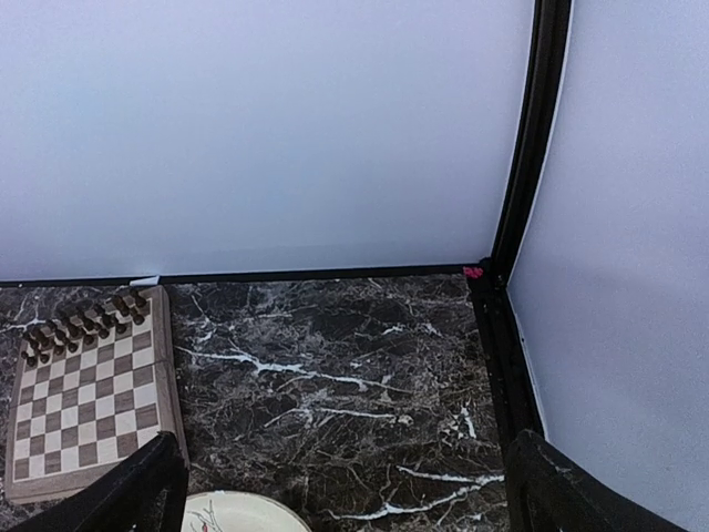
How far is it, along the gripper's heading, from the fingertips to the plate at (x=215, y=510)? 11.6 centimeters
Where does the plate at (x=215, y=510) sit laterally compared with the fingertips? Left 13.1 centimeters
